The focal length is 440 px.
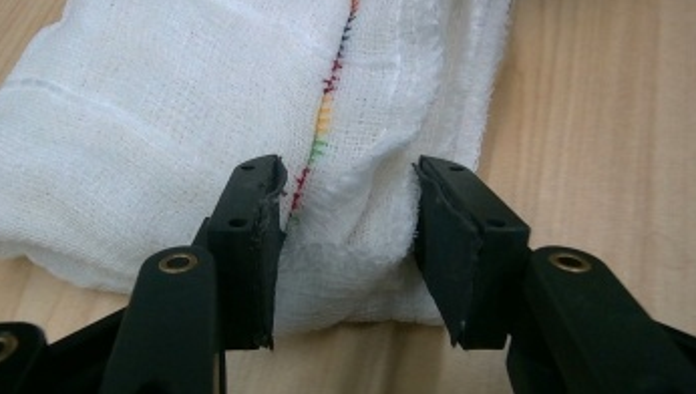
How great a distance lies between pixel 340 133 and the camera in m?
0.105

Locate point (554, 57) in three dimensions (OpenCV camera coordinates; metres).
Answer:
(0.063, -0.043, 0.140)

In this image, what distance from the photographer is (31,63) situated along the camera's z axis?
125mm

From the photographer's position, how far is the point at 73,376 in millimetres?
60

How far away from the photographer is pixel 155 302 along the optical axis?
6.2cm

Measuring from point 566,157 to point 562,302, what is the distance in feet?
0.238

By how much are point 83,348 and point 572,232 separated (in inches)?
4.40

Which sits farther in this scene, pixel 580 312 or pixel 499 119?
pixel 499 119

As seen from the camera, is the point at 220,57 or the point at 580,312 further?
the point at 220,57

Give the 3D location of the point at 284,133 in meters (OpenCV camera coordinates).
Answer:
(-0.016, -0.015, 0.107)

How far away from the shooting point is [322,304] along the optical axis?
0.095m

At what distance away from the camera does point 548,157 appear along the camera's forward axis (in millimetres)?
125

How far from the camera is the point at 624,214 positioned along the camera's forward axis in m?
0.117

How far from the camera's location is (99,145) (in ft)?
0.351

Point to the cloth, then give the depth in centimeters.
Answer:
(196, 95), 11.3 centimeters

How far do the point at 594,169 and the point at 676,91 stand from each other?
37 millimetres

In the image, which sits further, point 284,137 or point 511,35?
point 511,35

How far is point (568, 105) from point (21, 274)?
0.167m
